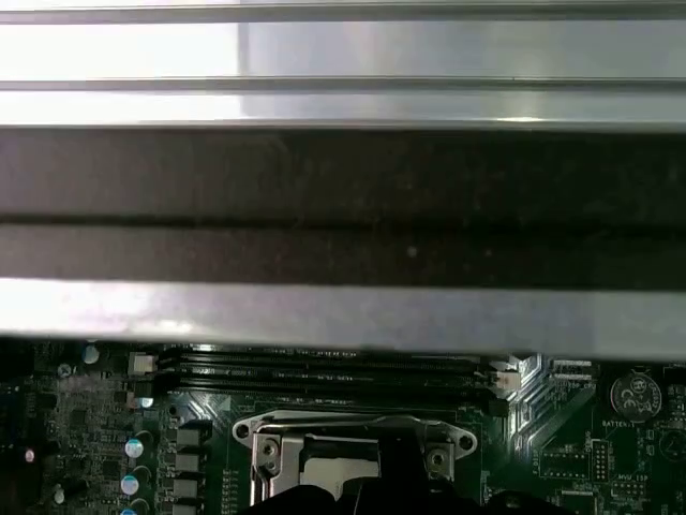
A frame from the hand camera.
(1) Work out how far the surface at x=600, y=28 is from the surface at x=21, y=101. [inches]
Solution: 12.0 in.
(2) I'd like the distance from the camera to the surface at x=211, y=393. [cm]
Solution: 18.4 cm.
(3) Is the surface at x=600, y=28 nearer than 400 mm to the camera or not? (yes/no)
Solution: Yes.
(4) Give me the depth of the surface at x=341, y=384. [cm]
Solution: 18.0 cm.
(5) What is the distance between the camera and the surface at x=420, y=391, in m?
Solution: 0.177 m.
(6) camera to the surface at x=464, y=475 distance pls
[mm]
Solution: 175 mm.
